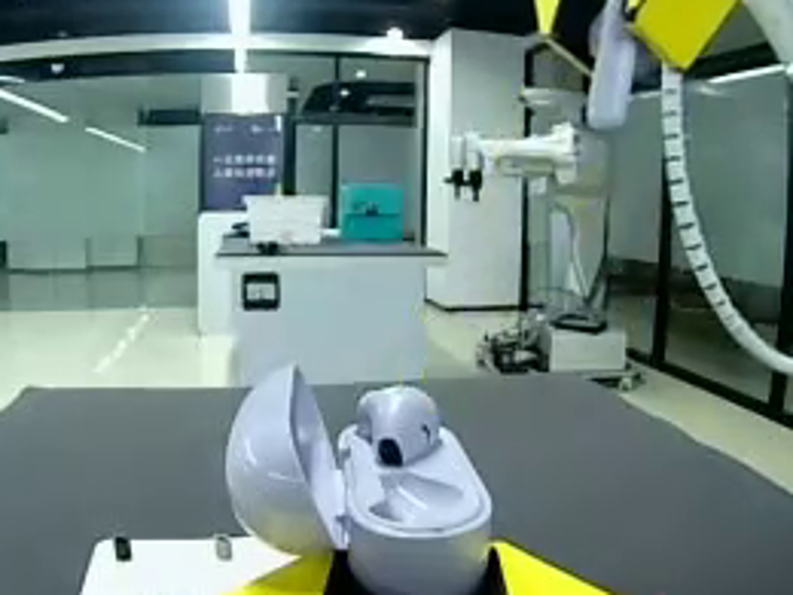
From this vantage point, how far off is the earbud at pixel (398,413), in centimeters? 11.8 centimeters.
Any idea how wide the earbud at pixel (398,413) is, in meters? 0.015 meters.
